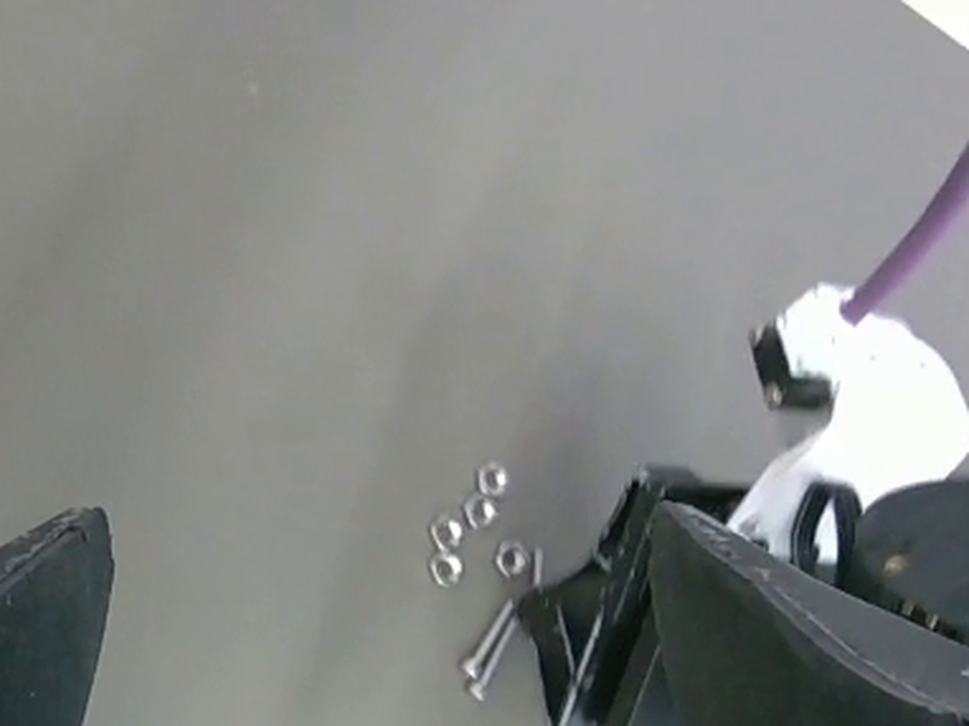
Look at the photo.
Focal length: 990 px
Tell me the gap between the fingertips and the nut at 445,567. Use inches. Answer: ~10.1in.
